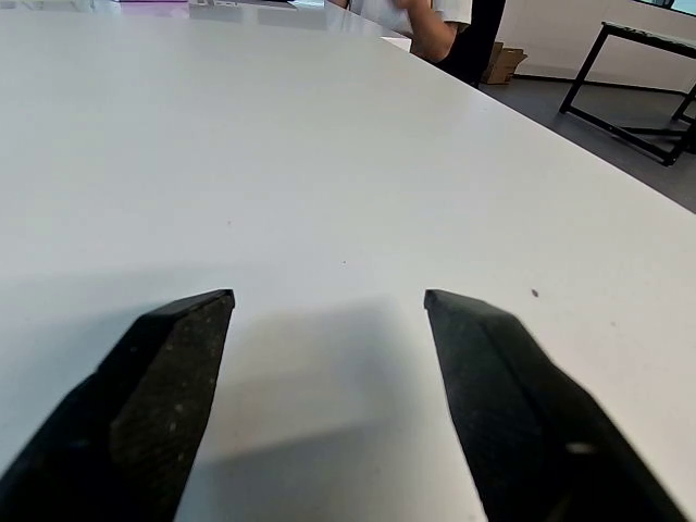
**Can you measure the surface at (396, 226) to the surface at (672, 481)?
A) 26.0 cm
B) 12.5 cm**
B

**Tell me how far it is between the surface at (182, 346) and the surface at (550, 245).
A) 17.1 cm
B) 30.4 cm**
A

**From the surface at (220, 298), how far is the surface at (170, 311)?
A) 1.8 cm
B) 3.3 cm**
A

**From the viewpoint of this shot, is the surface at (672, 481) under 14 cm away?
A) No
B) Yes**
B

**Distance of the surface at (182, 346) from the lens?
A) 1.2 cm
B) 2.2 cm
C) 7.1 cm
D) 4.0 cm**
C

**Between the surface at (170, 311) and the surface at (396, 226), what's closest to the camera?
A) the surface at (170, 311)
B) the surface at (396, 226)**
A

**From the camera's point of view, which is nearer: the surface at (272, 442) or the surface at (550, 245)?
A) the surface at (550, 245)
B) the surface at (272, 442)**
B

